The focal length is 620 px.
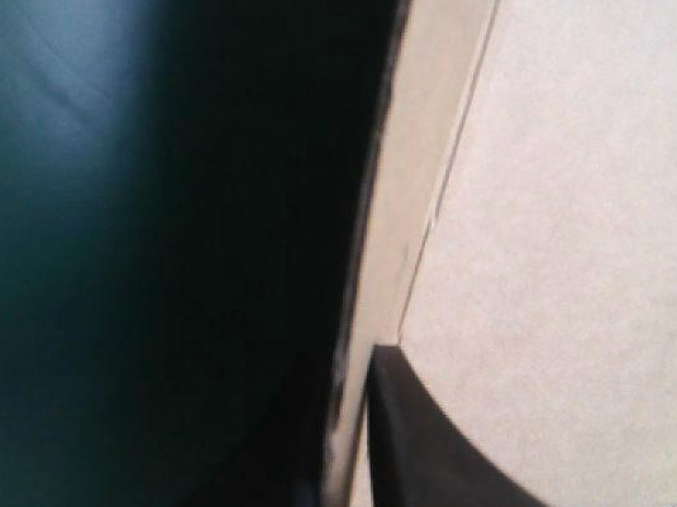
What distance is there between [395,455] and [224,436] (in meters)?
0.094

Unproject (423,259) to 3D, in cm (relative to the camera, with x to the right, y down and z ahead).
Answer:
(2.1, 0.2, 15.5)

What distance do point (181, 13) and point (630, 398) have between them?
0.614 feet

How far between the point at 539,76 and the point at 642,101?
33 mm

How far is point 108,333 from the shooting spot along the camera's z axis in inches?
5.45

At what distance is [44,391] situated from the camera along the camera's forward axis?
0.446 feet

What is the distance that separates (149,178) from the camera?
0.131 m

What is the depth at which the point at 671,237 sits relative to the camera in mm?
182

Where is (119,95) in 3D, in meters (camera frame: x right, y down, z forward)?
(-0.043, -0.031, 0.123)

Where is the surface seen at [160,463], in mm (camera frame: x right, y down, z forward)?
(-44, 51, 157)

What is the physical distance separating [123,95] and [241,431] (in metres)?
0.091

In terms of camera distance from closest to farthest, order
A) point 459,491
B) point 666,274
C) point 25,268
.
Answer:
point 459,491 → point 25,268 → point 666,274

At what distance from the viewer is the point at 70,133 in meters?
0.121

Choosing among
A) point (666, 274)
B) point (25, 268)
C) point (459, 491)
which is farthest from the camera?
point (666, 274)

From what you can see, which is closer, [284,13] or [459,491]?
[459,491]

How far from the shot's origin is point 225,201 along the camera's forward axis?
141 millimetres

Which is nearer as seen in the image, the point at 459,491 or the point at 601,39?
the point at 459,491

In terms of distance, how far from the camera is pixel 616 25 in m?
0.144

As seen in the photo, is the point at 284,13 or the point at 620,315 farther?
the point at 620,315

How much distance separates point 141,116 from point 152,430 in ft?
0.246

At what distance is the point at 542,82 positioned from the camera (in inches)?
5.67

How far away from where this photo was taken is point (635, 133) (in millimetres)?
160

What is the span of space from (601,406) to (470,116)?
123 mm
